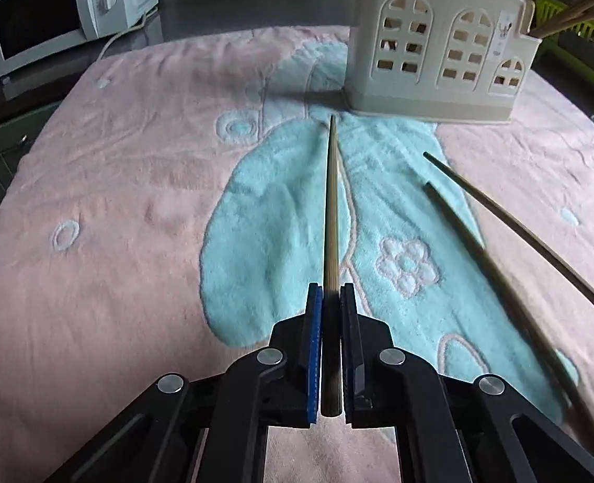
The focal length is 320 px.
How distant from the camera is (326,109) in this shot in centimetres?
28.3

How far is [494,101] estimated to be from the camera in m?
0.260

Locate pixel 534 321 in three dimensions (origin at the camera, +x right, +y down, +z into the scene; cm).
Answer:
(14.2, 5.3, 15.4)

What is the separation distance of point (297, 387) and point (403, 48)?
25.9 cm

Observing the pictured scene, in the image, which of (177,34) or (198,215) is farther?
(177,34)

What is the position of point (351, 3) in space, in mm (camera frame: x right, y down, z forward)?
(127, -616, 664)

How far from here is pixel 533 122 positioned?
0.954ft

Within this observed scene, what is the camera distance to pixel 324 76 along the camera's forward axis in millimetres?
330

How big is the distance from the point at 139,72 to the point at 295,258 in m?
0.353

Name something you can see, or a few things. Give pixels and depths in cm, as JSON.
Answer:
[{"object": "holder", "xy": [440, 50], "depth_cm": 21.8}]

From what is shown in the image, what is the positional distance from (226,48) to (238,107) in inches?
7.21

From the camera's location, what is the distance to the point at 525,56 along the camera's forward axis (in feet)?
0.712

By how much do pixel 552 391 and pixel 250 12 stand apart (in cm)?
78.7

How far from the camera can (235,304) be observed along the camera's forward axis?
0.168 meters

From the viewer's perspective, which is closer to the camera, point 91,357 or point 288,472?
point 288,472

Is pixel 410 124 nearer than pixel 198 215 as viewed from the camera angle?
No

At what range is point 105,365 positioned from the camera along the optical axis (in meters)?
0.142

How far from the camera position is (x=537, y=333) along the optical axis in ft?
0.489
